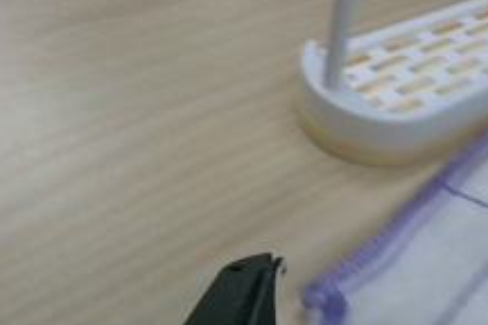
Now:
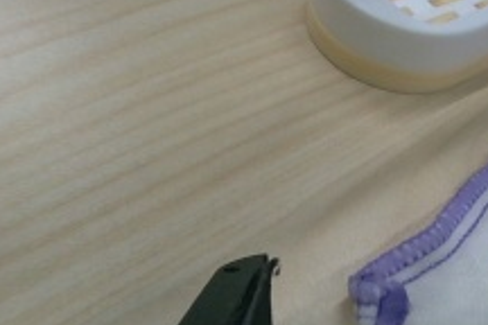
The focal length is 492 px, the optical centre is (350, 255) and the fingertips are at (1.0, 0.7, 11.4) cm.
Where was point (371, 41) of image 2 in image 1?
[346, 128]
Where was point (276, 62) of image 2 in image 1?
[271, 147]
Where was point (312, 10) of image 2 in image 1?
[300, 103]
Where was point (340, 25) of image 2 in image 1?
[320, 116]
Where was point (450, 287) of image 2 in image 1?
[384, 293]
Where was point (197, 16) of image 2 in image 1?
[207, 113]
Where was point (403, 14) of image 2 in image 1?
[370, 106]
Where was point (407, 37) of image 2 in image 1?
[374, 124]
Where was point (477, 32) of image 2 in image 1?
[436, 115]
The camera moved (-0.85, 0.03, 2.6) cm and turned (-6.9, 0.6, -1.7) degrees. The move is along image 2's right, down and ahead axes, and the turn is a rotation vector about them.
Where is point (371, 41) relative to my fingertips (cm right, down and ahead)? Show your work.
Same point in image 1: (346, 128)
Lens distortion: small
With the camera's turn undone = (346, 128) rotated by (6.9, -0.6, 1.7) degrees = (345, 62)
Parallax in x = 345 − 371 = -26 px
Pixels from centre = 345 − 350 = -5 px
Depth = (focal length × move right − pixels from centre × move ahead) ÷ parallax = (492 × (-0.85) − (-5) × 2.6) ÷ (-26) = (-418.2 − (-13)) ÷ (-26) = -405.2 ÷ (-26) = 15.6 cm
Right of the camera = (x − centre x) × depth ÷ focal length = (371 − 350) × 15.6 ÷ 492 = 0.7 cm
Down from the camera = (y − centre y) × depth ÷ focal length = (41 − 255) × 15.6 ÷ 492 = -6.8 cm
From the fingertips = (right, down, depth) − fingertips = (0.7, -6.8, 15.6) − (1.0, 0.7, 11.4) = (-0.3, -7.5, 4.2) cm
Is that point where the fingertips would close? no
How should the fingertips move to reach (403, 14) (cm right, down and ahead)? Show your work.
Same point in image 1: (370, 106)
Lens distortion: small
With the camera's turn undone = (370, 106) rotated by (6.9, -0.6, 1.7) degrees = (371, 39)
Parallax in x = 371 − 403 = -32 px
Pixels from centre = 371 − 350 = 21 px
Depth = (focal length × move right − pixels from centre × move ahead) ÷ parallax = (492 × (-0.85) − 21 × 2.6) ÷ (-32) = (-418.2 − 54.6) ÷ (-32) = -472.8 ÷ (-32) = 14.8 cm
Right of the camera = (x − centre x) × depth ÷ focal length = (403 − 350) × 14.8 ÷ 492 = 1.6 cm
Down from the camera = (y − centre y) × depth ÷ focal length = (14 − 255) × 14.8 ÷ 492 = -7.2 cm
From the fingertips = (right, down, depth) − fingertips = (1.6, -7.2, 14.8) − (1.0, 0.7, 11.4) = (0.6, -7.9, 3.4) cm
Is that point where the fingertips would close? no
